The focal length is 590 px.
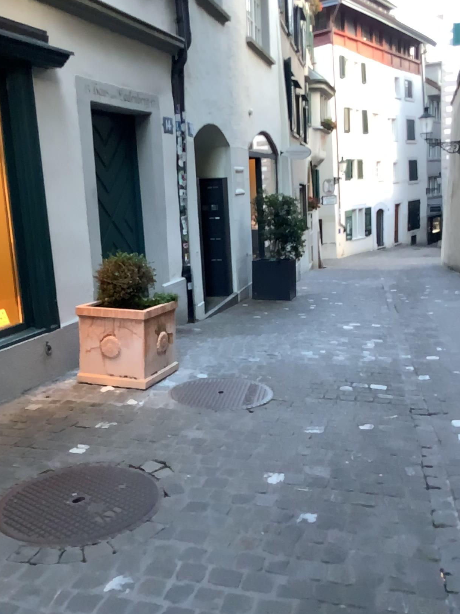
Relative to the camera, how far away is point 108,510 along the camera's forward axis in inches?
99.6

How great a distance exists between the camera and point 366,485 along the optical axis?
269 cm

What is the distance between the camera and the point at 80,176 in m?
4.71

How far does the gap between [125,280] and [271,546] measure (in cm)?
243

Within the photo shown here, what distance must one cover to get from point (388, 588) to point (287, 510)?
584 mm

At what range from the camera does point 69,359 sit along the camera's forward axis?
4.51 m

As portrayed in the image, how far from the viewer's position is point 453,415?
11.8ft

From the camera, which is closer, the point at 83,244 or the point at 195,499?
the point at 195,499

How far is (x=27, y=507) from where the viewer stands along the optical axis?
2.56 metres

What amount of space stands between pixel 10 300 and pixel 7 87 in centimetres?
161

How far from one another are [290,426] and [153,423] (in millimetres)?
807

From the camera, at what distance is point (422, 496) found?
258 centimetres

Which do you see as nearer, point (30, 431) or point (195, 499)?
point (195, 499)

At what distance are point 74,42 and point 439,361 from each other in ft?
12.6

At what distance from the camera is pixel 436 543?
87.3 inches

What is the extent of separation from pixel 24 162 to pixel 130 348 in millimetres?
1478

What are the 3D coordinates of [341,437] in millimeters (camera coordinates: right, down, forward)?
(604, 708, 3252)

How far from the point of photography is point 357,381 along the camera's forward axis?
434cm

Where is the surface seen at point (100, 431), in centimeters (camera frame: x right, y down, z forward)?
(-74, 71, 340)

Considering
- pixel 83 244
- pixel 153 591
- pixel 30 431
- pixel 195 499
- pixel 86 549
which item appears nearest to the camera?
pixel 153 591

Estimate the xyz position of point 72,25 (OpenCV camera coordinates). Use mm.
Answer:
(-1199, -2134, 4418)

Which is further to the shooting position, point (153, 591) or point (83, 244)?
point (83, 244)

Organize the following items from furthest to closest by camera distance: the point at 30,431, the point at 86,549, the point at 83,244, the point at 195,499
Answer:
the point at 83,244
the point at 30,431
the point at 195,499
the point at 86,549
